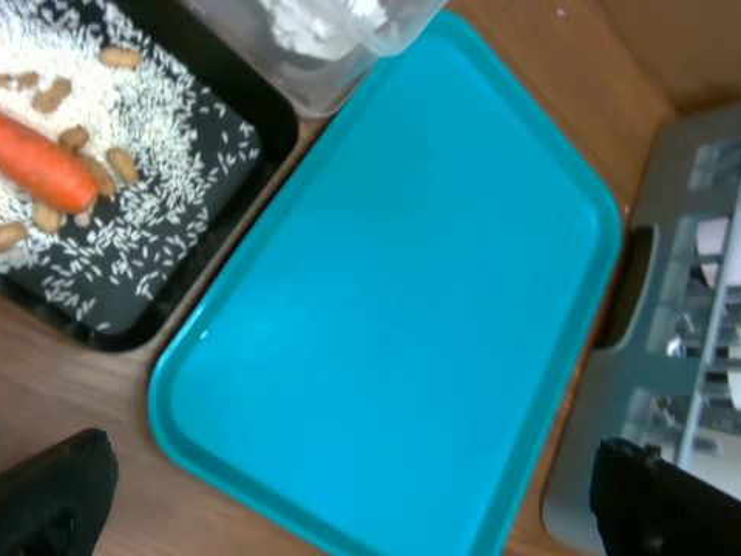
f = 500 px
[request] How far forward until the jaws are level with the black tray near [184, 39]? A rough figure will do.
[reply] Estimated 27 cm.
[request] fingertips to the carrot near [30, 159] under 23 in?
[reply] Yep.
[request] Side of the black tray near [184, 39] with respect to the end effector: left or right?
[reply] That's left.
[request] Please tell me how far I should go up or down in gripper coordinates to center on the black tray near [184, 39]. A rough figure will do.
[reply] It's 7 cm up.
